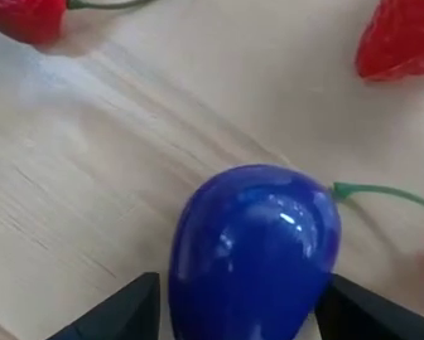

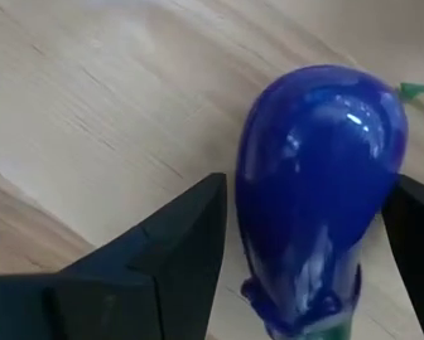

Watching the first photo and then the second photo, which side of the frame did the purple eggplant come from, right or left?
left
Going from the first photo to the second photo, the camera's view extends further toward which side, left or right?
left
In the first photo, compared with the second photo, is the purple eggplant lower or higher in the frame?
lower
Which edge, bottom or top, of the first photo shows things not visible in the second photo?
top
